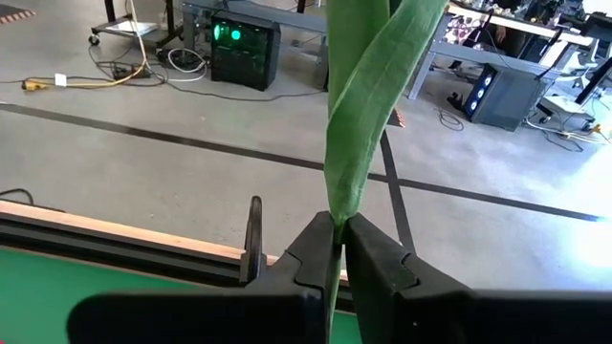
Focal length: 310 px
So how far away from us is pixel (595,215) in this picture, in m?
2.06 m
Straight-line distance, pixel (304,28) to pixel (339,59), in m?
2.74 m
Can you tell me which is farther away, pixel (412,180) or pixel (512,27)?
Pixel (512,27)
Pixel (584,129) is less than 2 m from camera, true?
No
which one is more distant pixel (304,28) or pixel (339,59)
Pixel (304,28)
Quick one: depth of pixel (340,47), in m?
0.11 m
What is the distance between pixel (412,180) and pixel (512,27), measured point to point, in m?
1.71 m
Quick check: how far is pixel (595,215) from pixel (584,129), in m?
1.69 m
